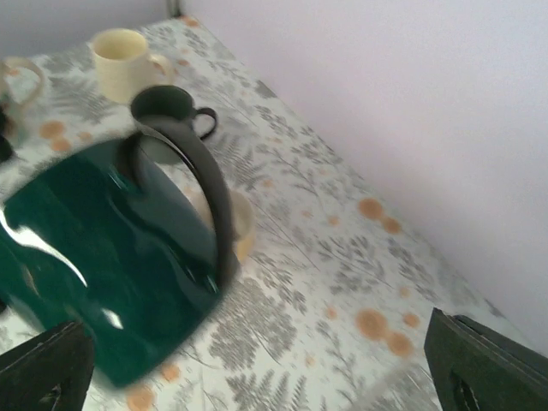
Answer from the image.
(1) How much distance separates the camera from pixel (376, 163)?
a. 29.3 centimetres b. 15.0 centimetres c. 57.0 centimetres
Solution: c
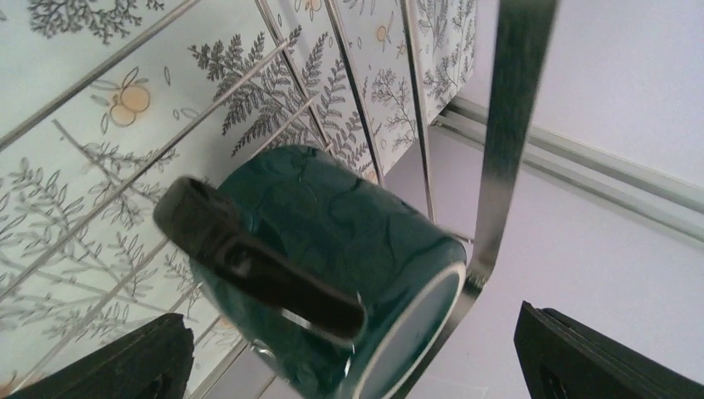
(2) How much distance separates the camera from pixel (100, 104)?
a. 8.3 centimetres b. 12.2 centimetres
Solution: b
